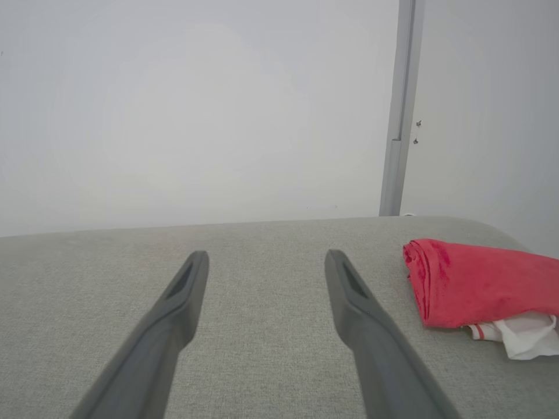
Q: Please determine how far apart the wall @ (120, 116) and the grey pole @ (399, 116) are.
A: 60.3 centimetres
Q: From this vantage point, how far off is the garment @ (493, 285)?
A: 26.5 centimetres
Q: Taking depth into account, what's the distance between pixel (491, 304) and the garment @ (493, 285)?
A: 2.4 centimetres
